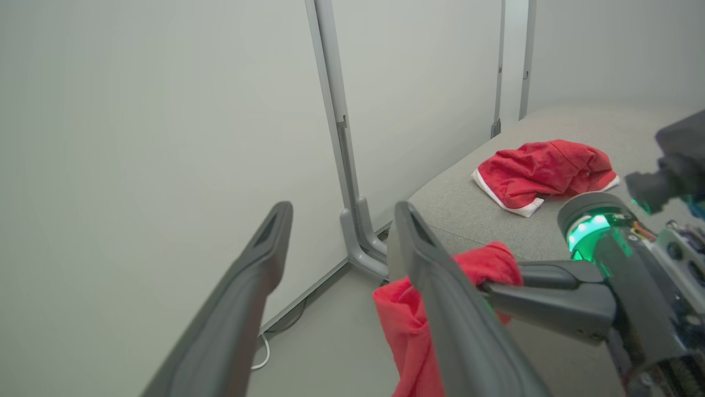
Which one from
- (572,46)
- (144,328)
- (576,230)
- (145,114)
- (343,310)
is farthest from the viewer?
(572,46)

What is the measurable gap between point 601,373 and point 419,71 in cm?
87.0

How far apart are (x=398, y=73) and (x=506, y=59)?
0.816 metres

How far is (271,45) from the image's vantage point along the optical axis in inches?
21.55

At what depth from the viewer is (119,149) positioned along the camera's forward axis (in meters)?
0.412

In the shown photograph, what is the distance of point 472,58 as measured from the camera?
1.151 m

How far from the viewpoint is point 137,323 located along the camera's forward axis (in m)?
0.476

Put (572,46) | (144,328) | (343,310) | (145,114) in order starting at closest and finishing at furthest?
(145,114) → (144,328) → (343,310) → (572,46)

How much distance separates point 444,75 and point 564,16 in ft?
1.906

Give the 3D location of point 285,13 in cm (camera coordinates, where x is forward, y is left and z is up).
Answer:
(55.3, 13.6, 36.4)

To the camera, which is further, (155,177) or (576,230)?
(155,177)

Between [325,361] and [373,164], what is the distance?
1.810 ft

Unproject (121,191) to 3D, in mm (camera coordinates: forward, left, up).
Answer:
(424, 368, -3)

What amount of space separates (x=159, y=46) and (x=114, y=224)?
29.5cm

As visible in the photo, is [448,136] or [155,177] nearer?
[155,177]

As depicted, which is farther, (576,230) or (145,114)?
(145,114)

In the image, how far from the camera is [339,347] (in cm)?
67.4

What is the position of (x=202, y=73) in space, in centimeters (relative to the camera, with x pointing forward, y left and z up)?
(47.2, 26.2, 20.5)

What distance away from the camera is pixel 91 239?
408 millimetres

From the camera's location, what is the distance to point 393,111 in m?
0.865

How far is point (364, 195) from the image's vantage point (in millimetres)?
860

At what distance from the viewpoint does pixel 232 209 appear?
560mm

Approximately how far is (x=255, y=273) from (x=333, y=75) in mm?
674
